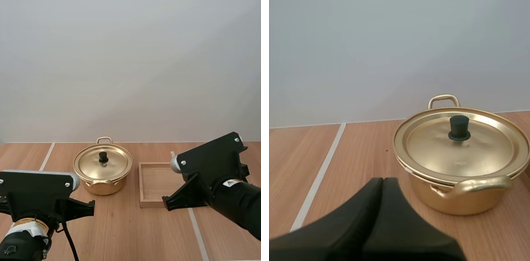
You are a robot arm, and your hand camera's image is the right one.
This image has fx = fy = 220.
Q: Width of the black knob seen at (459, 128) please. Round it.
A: Something like 2 cm.
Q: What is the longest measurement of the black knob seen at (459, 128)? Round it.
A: 3 cm, roughly.
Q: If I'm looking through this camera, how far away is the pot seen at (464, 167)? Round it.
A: The depth is 23 cm.
